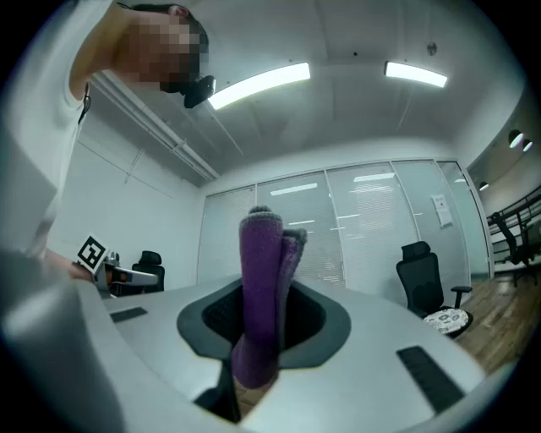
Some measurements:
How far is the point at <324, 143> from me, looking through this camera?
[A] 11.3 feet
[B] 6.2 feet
[B]
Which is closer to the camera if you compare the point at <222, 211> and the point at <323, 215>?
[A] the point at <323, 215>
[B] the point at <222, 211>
[A]
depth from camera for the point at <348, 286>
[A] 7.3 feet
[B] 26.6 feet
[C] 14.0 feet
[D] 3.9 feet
[D]
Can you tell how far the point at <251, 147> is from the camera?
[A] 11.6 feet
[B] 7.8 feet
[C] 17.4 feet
[B]
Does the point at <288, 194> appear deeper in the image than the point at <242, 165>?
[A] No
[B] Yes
[A]
